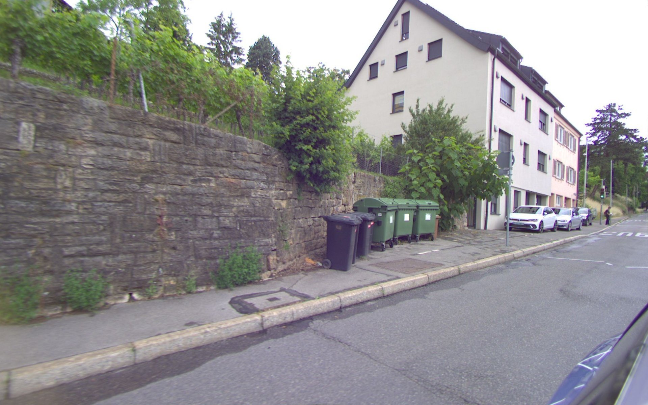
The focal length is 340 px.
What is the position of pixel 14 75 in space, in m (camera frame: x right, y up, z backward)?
(-3.75, 1.46, -4.11)

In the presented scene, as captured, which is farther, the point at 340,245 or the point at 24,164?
the point at 340,245

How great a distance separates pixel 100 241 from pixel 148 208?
71 centimetres

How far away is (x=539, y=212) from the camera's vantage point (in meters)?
17.9

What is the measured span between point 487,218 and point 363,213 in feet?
41.1

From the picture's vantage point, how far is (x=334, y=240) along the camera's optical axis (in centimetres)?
677

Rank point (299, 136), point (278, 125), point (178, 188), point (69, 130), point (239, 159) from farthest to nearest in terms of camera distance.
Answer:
point (299, 136), point (278, 125), point (239, 159), point (178, 188), point (69, 130)

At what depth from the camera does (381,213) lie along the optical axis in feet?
30.7

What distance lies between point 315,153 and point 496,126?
15.4 meters

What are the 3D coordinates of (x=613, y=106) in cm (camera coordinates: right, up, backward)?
(5650, 1701, -6439)

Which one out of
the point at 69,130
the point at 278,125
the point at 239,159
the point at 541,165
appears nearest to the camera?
the point at 69,130

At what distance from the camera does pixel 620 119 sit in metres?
63.3

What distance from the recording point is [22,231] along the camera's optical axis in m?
3.82

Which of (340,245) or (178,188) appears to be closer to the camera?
(178,188)

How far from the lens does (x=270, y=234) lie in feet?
19.8

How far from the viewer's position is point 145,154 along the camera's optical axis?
16.0 ft

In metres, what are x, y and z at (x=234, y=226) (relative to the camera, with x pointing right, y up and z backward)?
(-1.42, -0.45, -5.60)

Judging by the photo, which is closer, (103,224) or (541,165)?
(103,224)

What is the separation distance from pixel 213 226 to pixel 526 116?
22.8m

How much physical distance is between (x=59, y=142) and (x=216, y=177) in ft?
6.75

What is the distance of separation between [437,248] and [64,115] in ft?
30.5

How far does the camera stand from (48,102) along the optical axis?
4.16 meters

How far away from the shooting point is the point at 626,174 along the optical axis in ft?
236
